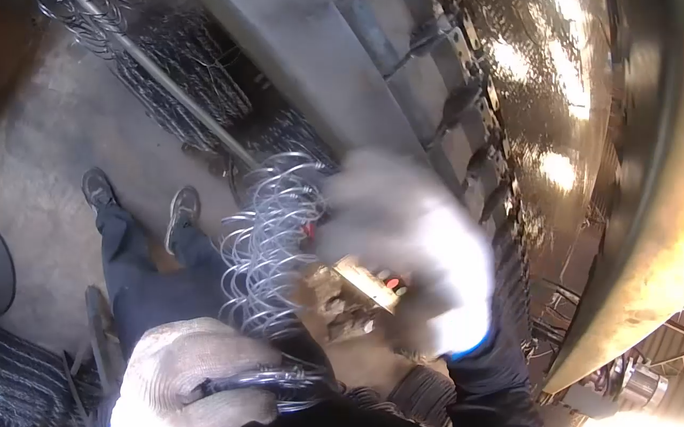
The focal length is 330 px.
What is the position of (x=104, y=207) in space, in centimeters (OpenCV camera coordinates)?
(-76.0, -1.7, 85.3)

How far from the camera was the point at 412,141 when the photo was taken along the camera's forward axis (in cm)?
25.1

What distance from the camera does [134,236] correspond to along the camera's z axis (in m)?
0.809

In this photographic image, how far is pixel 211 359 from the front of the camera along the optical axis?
0.150m

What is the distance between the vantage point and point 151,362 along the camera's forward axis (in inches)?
5.68

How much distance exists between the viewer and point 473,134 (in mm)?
303

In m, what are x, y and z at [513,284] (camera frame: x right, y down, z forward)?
(0.344, 0.143, 0.586)

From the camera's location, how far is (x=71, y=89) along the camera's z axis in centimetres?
72.0

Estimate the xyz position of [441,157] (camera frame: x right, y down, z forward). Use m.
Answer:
(0.089, -0.050, 0.283)

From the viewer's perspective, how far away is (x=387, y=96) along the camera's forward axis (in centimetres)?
22.1

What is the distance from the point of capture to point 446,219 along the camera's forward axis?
0.192 m

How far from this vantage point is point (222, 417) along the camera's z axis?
0.159m
